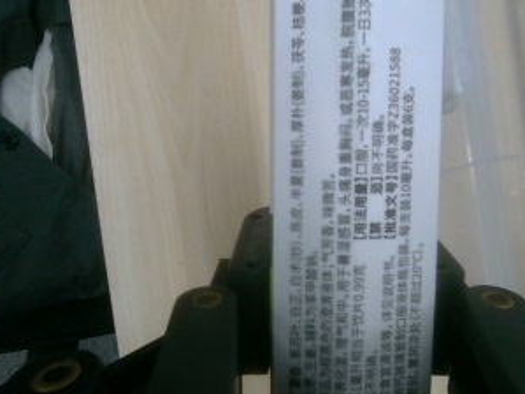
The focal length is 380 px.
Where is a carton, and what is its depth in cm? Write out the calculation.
Location: (359, 176)
Edges: (271, 210), (438, 211)
Span in pixels = √((438 - 271)² + (211 - 210)²) = 167 px
Physical span ≈ 3.1 cm
Depth = focal length · physical span / span in pixels = 380 · 3.1 / 167 = 7.1 cm
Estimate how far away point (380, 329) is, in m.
0.072
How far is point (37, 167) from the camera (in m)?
0.320
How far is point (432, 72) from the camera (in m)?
0.068
